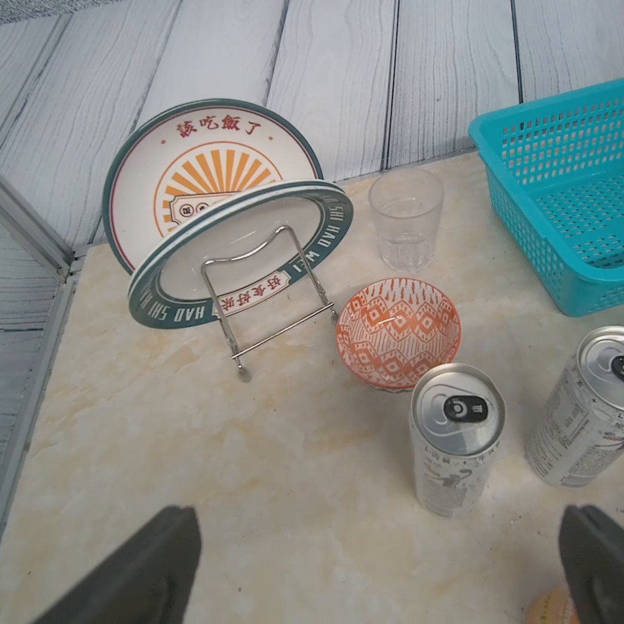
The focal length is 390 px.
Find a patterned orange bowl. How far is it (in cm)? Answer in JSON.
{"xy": [397, 323], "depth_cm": 40.7}
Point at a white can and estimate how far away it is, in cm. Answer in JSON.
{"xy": [616, 391], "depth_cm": 22.0}
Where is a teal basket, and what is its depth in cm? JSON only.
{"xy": [616, 235], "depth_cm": 46.6}
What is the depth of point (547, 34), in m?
0.529
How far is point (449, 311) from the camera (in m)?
0.371
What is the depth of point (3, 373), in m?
0.444
